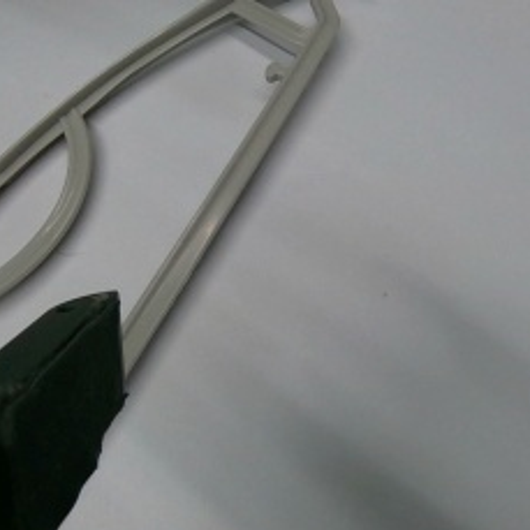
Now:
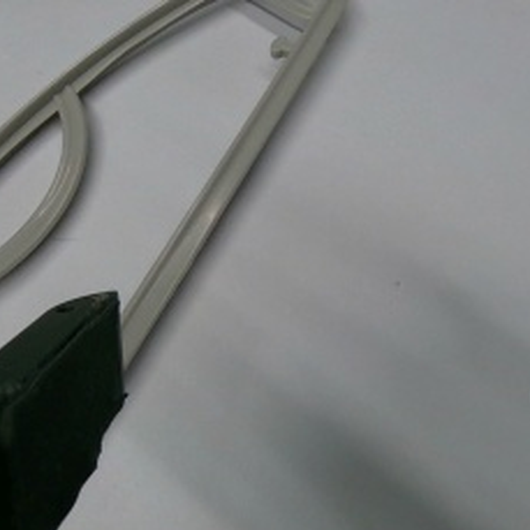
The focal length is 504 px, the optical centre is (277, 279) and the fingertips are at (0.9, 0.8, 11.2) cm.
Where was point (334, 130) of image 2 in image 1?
[327, 148]
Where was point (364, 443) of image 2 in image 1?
[360, 445]
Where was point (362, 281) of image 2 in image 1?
[357, 290]
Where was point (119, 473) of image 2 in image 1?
[120, 473]
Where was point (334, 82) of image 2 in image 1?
[327, 102]
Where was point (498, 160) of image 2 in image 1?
[489, 175]
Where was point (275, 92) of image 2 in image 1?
[270, 112]
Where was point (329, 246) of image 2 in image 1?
[325, 257]
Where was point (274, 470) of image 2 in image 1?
[271, 471]
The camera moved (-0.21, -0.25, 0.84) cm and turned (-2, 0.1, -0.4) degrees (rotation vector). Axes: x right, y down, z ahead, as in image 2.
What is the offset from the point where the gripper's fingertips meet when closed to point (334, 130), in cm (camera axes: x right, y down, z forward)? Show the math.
Same point in image 1: (327, 148)
Lens distortion: small
With the camera's turn undone = (327, 148) rotated by (2, -0.1, 0.4) degrees = (328, 129)
Shift in x = 328 - 334 = -6 px, too small to triangulate
Estimated depth: about 20.3 cm
Right of the camera = (x - centre x) * depth / focal length = (334 - 277) * 20.3 / 504 = 2.3 cm
Down from the camera = (y - centre y) * depth / focal length = (130 - 279) * 20.3 / 504 = -6.0 cm
Offset = (right, down, depth) - fingertips = (2.3, -6.0, 20.3) - (0.9, 0.8, 11.2) = (1.4, -6.8, 9.1) cm
Between the fingers? no
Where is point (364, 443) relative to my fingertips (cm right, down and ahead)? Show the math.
Same point in image 1: (360, 445)
Lens distortion: small
With the camera's turn undone = (360, 445) rotated by (2, -0.1, 0.4) degrees = (357, 426)
Shift in y = 426 - 443 = -17 px
Pixels from centre = 426 - 279 = 147 px
Depth = (focal length * move down - pixels from centre * move ahead) / shift = (504 * (-0.25) - 147 * 0.84) / (-17) = (-126 - 123.48) / (-17) = -249.48 / (-17) = 14.7 cm
Right of the camera = (x - centre x) * depth / focal length = (364 - 277) * 14.7 / 504 = 2.5 cm
Down from the camera = (y - centre y) * depth / focal length = (443 - 279) * 14.7 / 504 = 4.8 cm
Offset = (right, down, depth) - fingertips = (2.5, 4.8, 14.7) - (0.9, 0.8, 11.2) = (1.6, 4.0, 3.5) cm
Between the fingers? no
